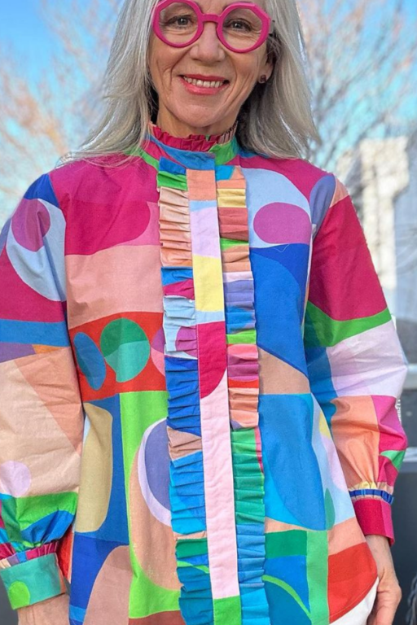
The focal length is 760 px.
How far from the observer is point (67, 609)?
1028 millimetres

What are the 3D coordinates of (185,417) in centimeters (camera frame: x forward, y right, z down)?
(100, -3, 14)

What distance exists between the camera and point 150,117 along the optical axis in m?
1.18

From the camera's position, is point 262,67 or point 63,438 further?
point 262,67

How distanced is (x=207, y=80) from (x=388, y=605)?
82 cm

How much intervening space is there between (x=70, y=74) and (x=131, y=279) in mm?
5229

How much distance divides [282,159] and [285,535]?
0.58m

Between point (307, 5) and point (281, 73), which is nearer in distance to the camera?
point (281, 73)

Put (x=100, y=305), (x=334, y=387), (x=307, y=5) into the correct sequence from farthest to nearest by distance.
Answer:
(x=307, y=5) > (x=334, y=387) > (x=100, y=305)

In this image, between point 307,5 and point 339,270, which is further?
point 307,5

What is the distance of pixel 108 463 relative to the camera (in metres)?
1.01

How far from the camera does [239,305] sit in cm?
104

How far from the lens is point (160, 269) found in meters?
1.04

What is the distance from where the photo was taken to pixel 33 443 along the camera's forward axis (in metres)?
1.02

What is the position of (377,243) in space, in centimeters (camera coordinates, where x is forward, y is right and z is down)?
(548, 121, -49)

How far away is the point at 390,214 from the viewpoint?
218 inches

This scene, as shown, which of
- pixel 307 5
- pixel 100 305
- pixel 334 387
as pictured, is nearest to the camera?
pixel 100 305

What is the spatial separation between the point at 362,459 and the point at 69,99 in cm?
524

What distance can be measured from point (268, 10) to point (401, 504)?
1.23m

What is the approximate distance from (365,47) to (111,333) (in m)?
4.94

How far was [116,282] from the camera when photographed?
1022 mm

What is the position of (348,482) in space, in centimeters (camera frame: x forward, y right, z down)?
(119, 22, 27)

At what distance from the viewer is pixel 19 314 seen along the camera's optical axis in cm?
102
